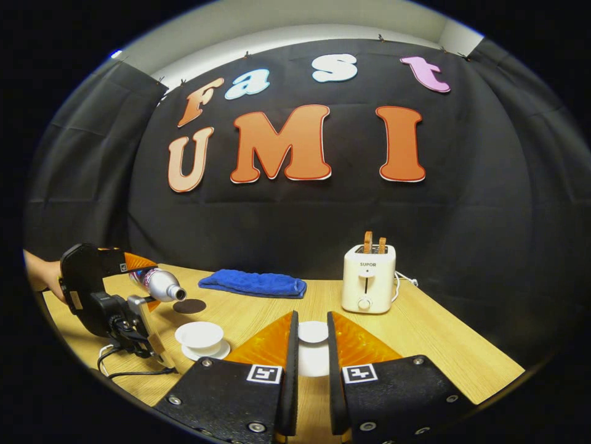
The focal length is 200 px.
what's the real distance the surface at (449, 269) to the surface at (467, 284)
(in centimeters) 10.7 cm
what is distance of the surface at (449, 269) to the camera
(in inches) 18.1 in
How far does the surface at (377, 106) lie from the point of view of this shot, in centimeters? 49.3 cm
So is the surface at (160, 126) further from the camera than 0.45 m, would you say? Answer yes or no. yes
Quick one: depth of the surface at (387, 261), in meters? 0.358 m
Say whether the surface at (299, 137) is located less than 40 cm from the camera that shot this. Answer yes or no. no
